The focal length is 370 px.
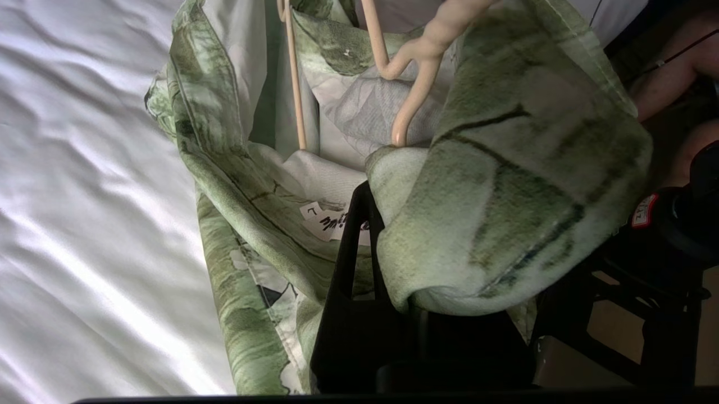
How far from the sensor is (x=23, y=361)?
226 millimetres

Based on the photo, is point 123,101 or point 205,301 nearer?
point 205,301

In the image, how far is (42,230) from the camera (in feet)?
0.84

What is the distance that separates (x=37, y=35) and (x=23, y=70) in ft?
0.13

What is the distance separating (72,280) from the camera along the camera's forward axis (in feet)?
0.82

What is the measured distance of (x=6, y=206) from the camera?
10.13 inches

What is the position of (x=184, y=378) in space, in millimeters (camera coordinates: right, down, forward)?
(-122, 121, 249)

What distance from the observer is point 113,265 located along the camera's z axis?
0.26 m

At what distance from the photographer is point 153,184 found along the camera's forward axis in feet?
0.96

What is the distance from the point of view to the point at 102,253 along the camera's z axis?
0.26m

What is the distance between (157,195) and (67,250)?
2.77 inches

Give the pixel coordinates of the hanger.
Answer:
(418, 56)

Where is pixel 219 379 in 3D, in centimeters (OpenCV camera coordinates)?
(-9.9, 12.5, 25.5)

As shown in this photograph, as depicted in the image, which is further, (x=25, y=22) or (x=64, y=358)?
(x=25, y=22)

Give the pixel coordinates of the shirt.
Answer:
[505,186]

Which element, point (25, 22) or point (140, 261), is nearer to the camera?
point (140, 261)

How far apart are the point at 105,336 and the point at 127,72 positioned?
0.756 ft

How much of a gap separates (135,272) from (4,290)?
7.5cm

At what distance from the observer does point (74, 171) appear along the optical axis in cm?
27.9
